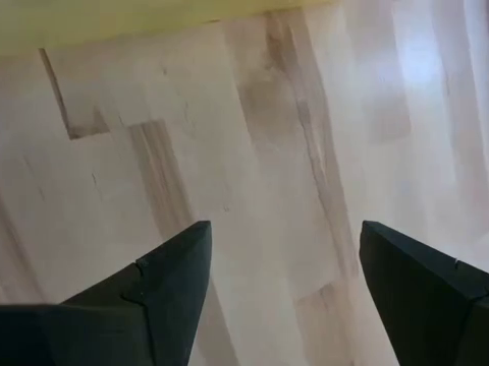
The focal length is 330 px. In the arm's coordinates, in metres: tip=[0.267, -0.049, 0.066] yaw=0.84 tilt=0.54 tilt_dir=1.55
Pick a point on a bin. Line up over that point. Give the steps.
Bin: at (59, 31)
Spot straight below the gripper: (219, 213)
Error right in the image: about -0.072 m
Error up in the image: about 0.075 m
Image right, in the arm's axes = (cos(yaw), sin(yaw)) = (cos(0.84), sin(0.84)) = (0.667, 0.745)
Image up, in the arm's axes = (-sin(yaw), cos(yaw)) = (-0.745, 0.667)
Move = error right * image right + error up * image up = -0.072 * (0.667, 0.745) + 0.075 * (-0.745, 0.667) = (-0.104, -0.004) m
New position = tip + move = (0.267, -0.049) + (-0.104, -0.004) = (0.163, -0.053) m
Distance to move = sqrt((-0.104)^2 + (-0.004)^2) = 0.104 m
Lined up already (within 0.02 m)? 0.104 >= 0.02, so no
